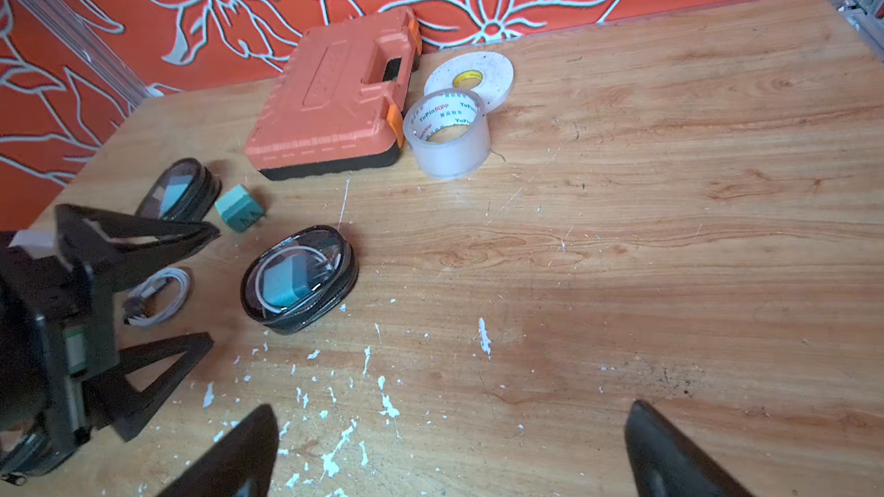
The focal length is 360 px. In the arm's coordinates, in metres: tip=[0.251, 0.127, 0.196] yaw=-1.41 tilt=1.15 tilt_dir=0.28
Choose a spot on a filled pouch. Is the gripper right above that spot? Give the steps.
Filled pouch: pixel (298, 278)
Spot straight below the gripper: (522, 483)
Offset right in the picture ≈ -0.187 m
Offset up in the picture ≈ 0.145 m
Picture right, in the arm's axes = (cos(yaw), sin(yaw)) = (cos(-1.41), sin(-1.41)) = (0.160, -0.987)
Picture up, in the arm's axes = (-sin(yaw), cos(yaw)) = (0.987, 0.160)
Move = offset right × picture right + offset up × picture up = -0.187 × (0.160, -0.987) + 0.145 × (0.987, 0.160) = (0.113, 0.208) m
Target = tip + move = (0.251, 0.127) + (0.113, 0.208) = (0.364, 0.335) m
Distance to move = √(0.113² + 0.208²) = 0.237 m
Lined up (within 0.02 m)? 0.237 ≥ 0.02, so no
